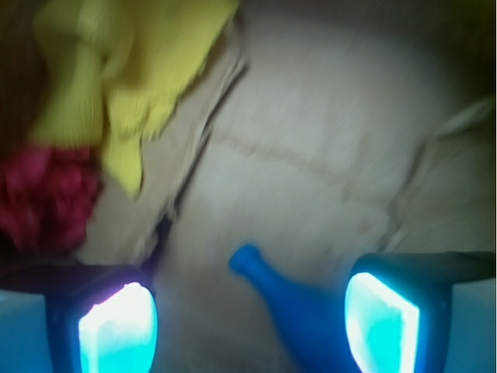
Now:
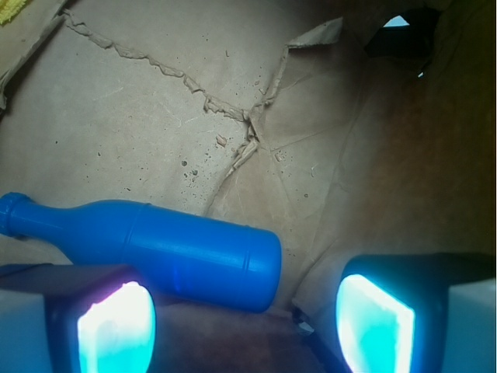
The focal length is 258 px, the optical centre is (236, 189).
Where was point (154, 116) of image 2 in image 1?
[294, 212]
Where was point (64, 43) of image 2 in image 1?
[213, 157]
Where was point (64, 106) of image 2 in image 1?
[220, 213]
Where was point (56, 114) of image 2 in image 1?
[215, 220]
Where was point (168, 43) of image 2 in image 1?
[301, 139]
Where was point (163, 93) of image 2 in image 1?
[301, 190]
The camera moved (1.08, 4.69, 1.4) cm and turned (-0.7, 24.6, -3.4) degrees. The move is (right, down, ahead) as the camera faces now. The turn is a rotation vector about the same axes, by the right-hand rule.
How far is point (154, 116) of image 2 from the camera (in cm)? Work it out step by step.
In image 1: (294, 212)
Lens distortion: small
Corrected for the turn = (294, 212) rotated by (0.7, -24.6, 3.4) degrees = (180, 209)
Shift in y = 209 - 116 = 93 px
Pixels from centre = 209 - 189 = 20 px
Depth = (focal length * move down - pixels from centre * move ahead) / shift = (258 * 4.69 - 20 * 1.4) / 93 = (1210.02 - 28) / 93 = 1182.02 / 93 = 12.7 cm
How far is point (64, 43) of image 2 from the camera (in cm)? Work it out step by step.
In image 1: (213, 157)
Lens distortion: too large to triangulate
Estimated depth: about 11.3 cm
